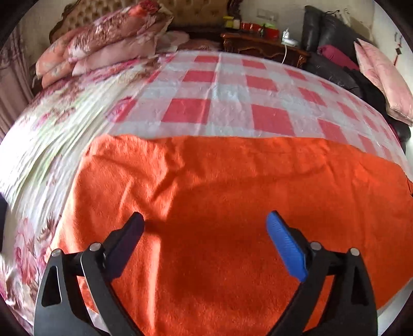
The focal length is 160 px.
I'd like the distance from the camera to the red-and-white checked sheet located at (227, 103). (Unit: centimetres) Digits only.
20.4
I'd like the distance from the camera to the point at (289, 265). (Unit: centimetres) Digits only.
6.8
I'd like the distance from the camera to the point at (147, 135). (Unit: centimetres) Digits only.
17.2
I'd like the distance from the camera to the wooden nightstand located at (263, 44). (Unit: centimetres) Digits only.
66.0
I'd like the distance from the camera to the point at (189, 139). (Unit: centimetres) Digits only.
15.3
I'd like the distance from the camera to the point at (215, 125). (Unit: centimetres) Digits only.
17.9
